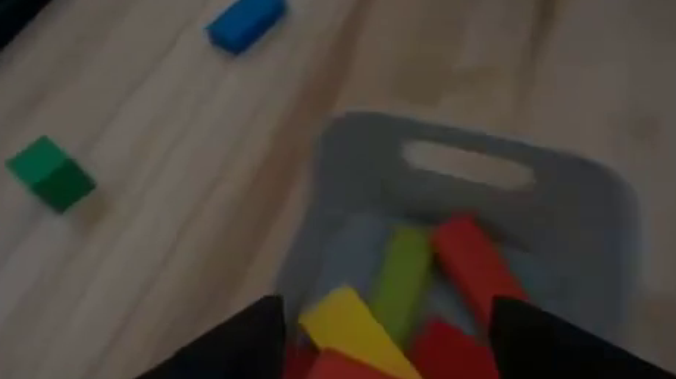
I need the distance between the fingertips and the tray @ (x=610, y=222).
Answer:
Roughly 0.133 meters.
